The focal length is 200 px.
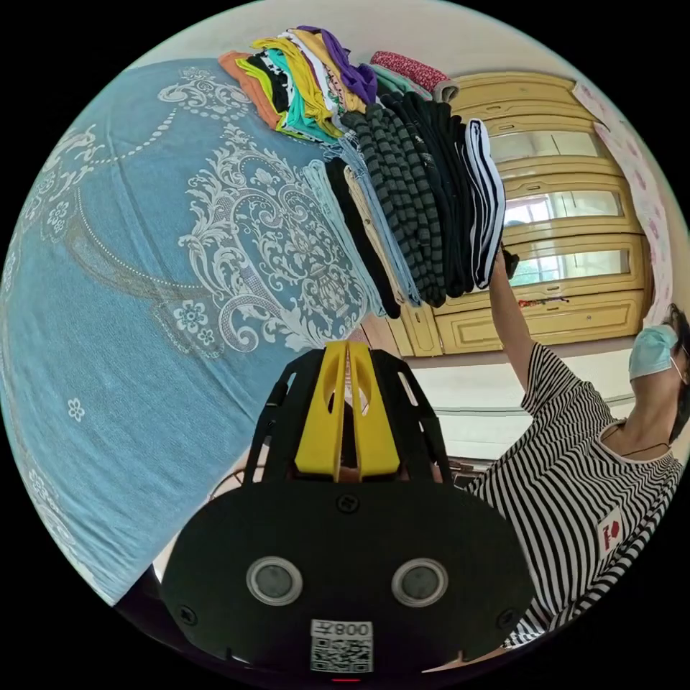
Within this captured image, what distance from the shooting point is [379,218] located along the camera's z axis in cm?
21.0

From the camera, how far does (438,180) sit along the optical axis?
0.482 feet

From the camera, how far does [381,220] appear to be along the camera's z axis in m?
0.211

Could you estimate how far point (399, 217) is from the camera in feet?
0.660

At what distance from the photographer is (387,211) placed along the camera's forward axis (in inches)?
7.94
